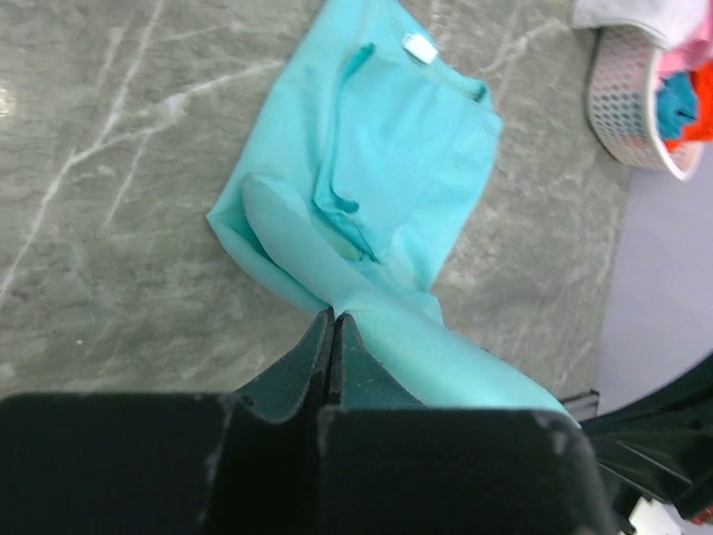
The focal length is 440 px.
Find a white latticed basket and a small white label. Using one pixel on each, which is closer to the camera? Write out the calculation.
White latticed basket: at (625, 80), depth ≈ 51.3 cm
Small white label: at (417, 45), depth ≈ 35.5 cm
Comparison: 35.5 < 51.3
Closer: small white label
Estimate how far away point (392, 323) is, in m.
0.166
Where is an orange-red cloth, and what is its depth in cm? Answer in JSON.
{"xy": [702, 134], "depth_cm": 61.7}
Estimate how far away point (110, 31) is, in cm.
23.3
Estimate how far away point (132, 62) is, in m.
0.242
